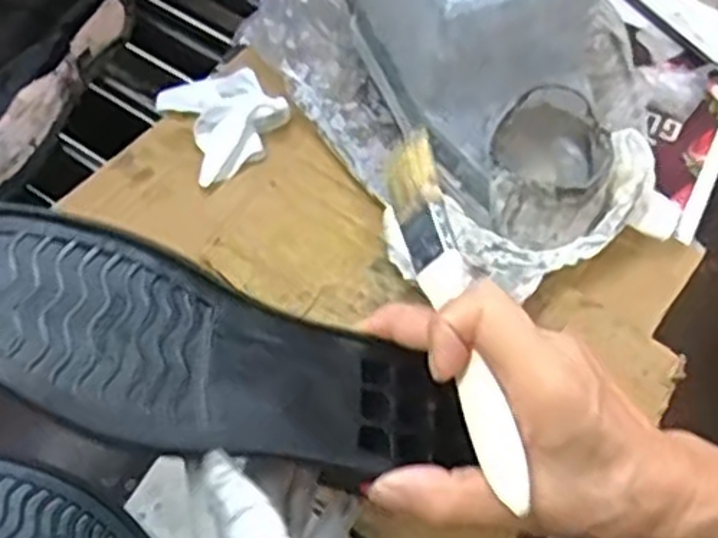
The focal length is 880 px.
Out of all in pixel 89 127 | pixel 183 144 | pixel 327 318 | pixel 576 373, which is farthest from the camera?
pixel 89 127

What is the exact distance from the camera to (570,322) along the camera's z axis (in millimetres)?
495

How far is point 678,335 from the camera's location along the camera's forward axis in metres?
1.377

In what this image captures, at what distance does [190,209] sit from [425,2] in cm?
18.2

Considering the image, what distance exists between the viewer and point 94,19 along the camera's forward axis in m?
0.609

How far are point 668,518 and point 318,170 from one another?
292 mm

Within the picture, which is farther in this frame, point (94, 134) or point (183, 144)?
point (94, 134)

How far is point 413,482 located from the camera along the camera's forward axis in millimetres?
331

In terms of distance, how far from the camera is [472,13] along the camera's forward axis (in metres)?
0.444

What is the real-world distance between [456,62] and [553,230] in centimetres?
10.5

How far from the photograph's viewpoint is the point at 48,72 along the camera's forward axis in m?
0.569

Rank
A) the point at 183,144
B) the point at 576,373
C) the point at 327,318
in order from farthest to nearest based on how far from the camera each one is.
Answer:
the point at 183,144
the point at 327,318
the point at 576,373

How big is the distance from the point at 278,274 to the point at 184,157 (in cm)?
10.7

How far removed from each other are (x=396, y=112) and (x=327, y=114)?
4.3 cm

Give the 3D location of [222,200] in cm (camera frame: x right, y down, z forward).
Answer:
(-8.2, -4.1, 52.6)

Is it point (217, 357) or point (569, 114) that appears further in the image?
point (569, 114)

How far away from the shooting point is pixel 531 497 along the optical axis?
0.324 metres

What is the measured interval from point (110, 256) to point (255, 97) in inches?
8.35

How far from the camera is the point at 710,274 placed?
1.409 m

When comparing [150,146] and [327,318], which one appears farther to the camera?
[150,146]

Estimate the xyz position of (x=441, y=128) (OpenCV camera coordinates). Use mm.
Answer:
(46, -79, 500)

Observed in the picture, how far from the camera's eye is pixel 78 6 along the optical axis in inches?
23.30

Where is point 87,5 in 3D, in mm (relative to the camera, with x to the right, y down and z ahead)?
(-185, -180, 597)
